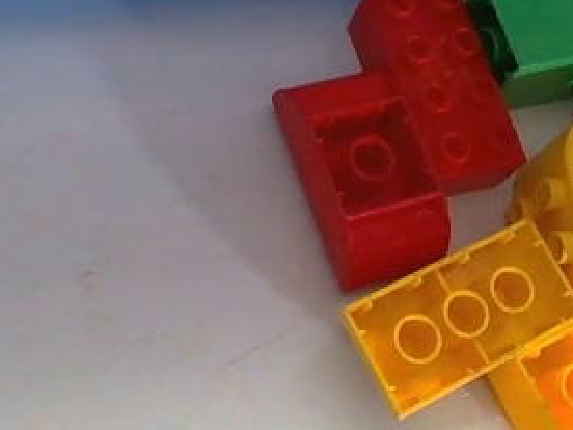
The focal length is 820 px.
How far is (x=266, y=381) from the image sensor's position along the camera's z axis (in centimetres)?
22.1

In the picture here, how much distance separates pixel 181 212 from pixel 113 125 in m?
0.03

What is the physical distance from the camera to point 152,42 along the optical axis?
25.0cm

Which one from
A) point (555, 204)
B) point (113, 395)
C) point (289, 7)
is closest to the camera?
point (113, 395)

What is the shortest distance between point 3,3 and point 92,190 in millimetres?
64

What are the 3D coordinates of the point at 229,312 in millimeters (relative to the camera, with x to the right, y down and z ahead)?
(-16, 27, 226)

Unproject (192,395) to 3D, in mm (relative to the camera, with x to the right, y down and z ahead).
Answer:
(-25, 48, 215)

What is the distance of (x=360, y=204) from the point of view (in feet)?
0.73

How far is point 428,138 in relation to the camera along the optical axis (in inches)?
9.32

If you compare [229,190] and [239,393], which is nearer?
[239,393]

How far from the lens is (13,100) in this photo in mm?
233

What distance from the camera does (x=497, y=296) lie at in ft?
0.73

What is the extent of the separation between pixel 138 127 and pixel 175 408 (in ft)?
0.27

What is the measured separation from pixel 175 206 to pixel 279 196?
3.1cm

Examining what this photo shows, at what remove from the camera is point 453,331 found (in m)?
0.22

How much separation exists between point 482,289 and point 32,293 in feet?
0.40

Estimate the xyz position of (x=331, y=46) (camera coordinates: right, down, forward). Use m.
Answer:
(0.014, -0.053, 0.264)

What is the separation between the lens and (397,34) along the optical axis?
0.25m

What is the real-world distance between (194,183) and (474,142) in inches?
3.23

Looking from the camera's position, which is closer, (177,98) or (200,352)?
(200,352)

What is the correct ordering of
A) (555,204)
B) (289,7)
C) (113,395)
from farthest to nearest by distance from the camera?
(289,7), (555,204), (113,395)

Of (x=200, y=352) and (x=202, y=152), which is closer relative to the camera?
(x=200, y=352)

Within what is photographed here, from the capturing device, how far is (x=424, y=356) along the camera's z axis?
8.34 inches
